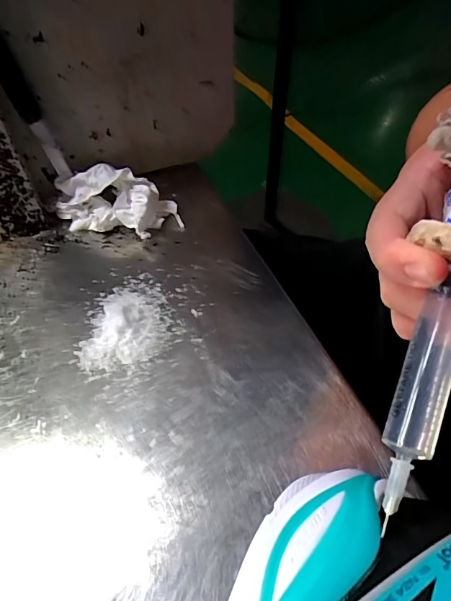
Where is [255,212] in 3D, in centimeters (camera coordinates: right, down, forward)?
(9.9, -29.2, 136.6)

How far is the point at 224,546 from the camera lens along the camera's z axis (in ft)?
0.69

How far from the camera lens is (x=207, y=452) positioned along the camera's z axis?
0.779 ft

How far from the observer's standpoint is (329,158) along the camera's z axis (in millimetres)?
1409

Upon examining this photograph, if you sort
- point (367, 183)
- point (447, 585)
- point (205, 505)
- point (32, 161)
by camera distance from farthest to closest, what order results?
point (367, 183) > point (32, 161) > point (205, 505) > point (447, 585)

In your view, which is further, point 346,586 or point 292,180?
point 292,180

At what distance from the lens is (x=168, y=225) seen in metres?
0.36

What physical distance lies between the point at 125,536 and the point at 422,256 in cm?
19.4

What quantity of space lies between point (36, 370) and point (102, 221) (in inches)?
5.31

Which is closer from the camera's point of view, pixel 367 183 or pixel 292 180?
pixel 292 180

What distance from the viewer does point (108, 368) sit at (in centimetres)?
27.4

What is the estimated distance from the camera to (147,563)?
0.20m

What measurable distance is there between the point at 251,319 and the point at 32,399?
0.15 m

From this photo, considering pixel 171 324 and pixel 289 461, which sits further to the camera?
pixel 171 324

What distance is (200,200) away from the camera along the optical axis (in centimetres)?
38.4

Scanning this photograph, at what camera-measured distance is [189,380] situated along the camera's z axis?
269 millimetres

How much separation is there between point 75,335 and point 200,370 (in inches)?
3.71

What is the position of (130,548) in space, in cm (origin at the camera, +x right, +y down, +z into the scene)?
(-4.8, 12.5, 20.9)

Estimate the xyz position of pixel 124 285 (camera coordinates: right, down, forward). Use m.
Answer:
(-0.079, -0.012, 0.322)

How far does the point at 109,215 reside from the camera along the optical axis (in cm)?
34.6

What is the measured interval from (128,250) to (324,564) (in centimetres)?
27.4

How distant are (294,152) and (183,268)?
1060 millimetres

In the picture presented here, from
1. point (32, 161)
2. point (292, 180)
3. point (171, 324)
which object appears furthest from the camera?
point (292, 180)
